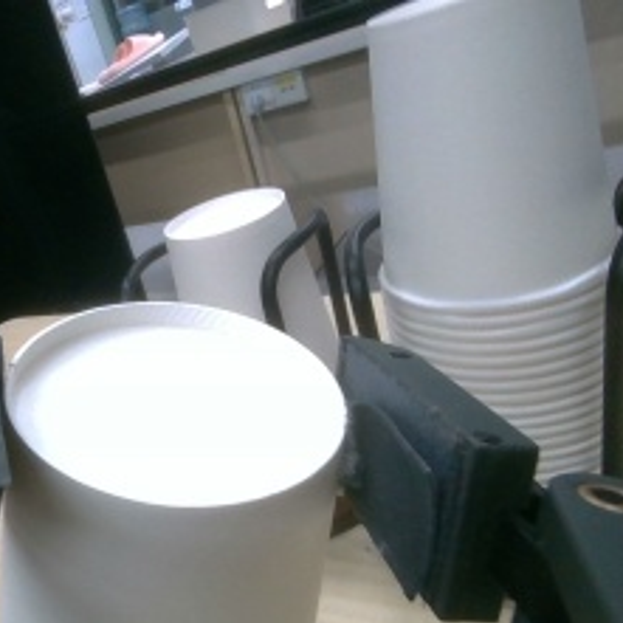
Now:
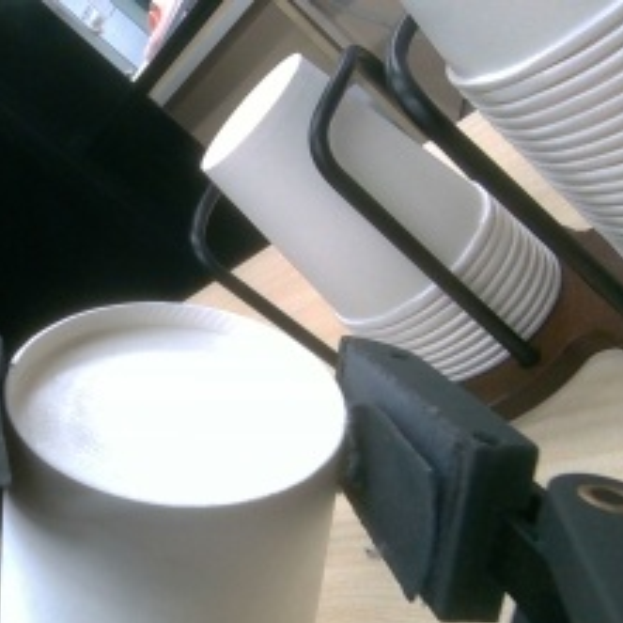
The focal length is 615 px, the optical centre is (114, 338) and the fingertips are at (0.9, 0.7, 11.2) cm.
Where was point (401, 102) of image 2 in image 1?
[347, 279]
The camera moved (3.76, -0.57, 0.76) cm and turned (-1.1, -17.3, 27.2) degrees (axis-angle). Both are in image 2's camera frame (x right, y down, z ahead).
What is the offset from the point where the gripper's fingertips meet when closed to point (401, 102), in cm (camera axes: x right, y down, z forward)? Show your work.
Same point in image 1: (347, 279)
Lens distortion: small
Without the rotation = (347, 279) rotated by (1.1, 17.3, -27.2) degrees = (518, 90)
Shift in x = 518 − 401 = 117 px
Pixels from centre = 518 − 114 = 404 px
Depth = (focal length × move right − pixels from centre × move ahead) ÷ shift = (615 × 3.76 − 404 × 0.76) ÷ 117 = (2312.4 − 307.04) ÷ 117 = 2005.36 ÷ 117 = 17.1 cm
Right of the camera = (x − centre x) × depth ÷ focal length = (401 − 114) × 17.1 ÷ 615 = 8.0 cm
Down from the camera = (y − centre y) × depth ÷ focal length = (102 − 338) × 17.1 ÷ 615 = -6.6 cm
Offset = (right, down, depth) − fingertips = (8.0, -6.6, 17.1) − (0.9, 0.7, 11.2) = (7.1, -7.3, 5.9) cm
Between the fingers? no
